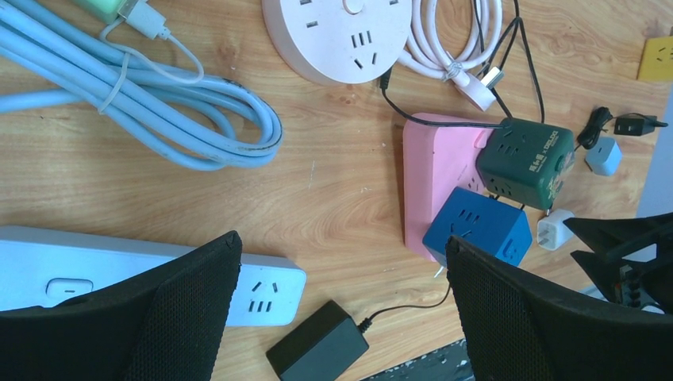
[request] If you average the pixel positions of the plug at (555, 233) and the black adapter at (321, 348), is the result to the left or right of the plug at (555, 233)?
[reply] left
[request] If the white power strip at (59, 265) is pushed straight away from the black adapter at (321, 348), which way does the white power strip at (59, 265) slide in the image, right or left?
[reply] left
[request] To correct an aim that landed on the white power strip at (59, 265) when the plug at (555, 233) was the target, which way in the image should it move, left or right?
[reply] right
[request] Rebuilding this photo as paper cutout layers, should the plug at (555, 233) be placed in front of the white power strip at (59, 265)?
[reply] no
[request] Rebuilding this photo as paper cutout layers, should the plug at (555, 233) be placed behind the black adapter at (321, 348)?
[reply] yes
